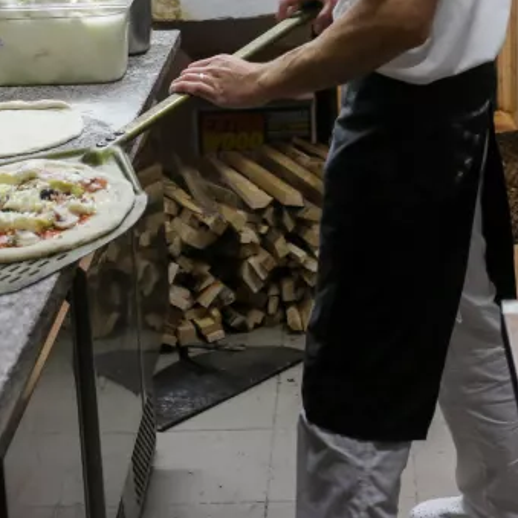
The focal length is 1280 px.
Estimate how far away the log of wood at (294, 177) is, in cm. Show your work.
Endpoints: (260, 149), (322, 198)
Actual size ≈ 22.1 cm
Size in the image = sqrt((322 - 260)^2 + (198 - 149)^2) = 79 px
Distance from the camera = focal length * actual size / size in the image = 1280 * 22.1 / 79 = 358.1 cm
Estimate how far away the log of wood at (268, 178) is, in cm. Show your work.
Endpoints: (227, 154), (303, 206)
Actual size ≈ 25.6 cm
Size in the image = sqrt((303 - 227)^2 + (206 - 154)^2) = 92 px
Distance from the camera = focal length * actual size / size in the image = 1280 * 25.6 / 92 = 356.2 cm
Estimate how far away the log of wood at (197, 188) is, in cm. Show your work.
Endpoints: (186, 165), (209, 212)
Actual size ≈ 14.4 cm
Size in the image = sqrt((209 - 186)^2 + (212 - 165)^2) = 52 px
Distance from the camera = focal length * actual size / size in the image = 1280 * 14.4 / 52 = 354.5 cm
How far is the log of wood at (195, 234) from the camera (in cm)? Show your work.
Endpoints: (168, 220), (211, 244)
Actual size ≈ 13.1 cm
Size in the image = sqrt((211 - 168)^2 + (244 - 220)^2) = 49 px
Distance from the camera = focal length * actual size / size in the image = 1280 * 13.1 / 49 = 342.2 cm
